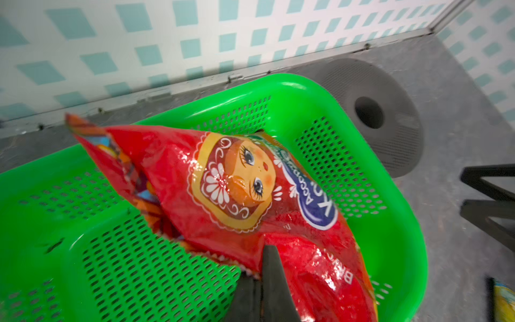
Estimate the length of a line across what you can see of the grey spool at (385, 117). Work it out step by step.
Actual size: about 19.5 cm
Endpoints: (338, 59), (419, 159)
Apparent size = sqrt((419 - 338)^2 + (159 - 59)^2) = 129 px
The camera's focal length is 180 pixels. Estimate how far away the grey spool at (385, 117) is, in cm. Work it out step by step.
Depth = focal length * actual size / apparent size = 180 * 19.5 / 129 = 27.2 cm
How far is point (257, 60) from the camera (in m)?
0.369
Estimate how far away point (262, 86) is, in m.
0.213
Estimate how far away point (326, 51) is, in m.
0.422
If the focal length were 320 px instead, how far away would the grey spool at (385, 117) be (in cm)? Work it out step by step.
Depth = focal length * actual size / apparent size = 320 * 19.5 / 129 = 48.4 cm
